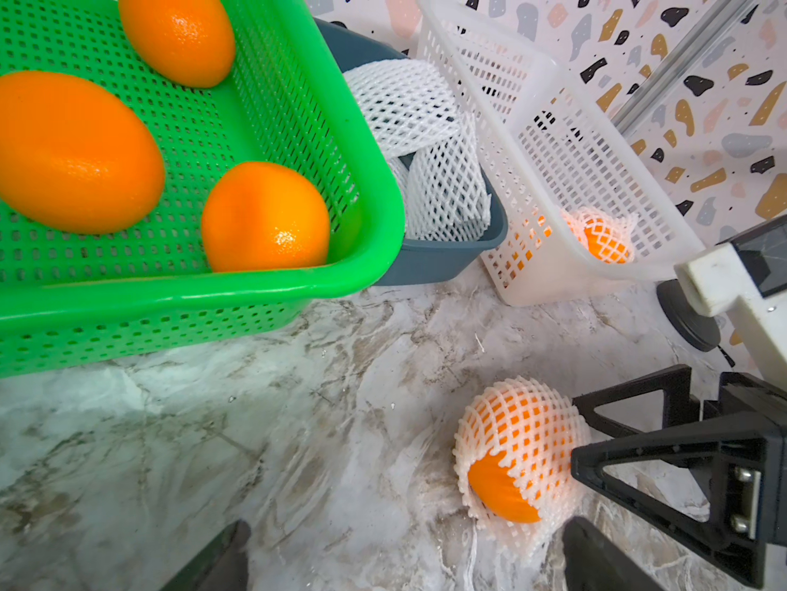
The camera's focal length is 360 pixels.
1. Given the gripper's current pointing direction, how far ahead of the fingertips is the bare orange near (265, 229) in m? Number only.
0.125
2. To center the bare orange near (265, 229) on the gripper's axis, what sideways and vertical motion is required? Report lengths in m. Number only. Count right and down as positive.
-0.071, -0.050
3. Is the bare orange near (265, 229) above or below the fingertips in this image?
above
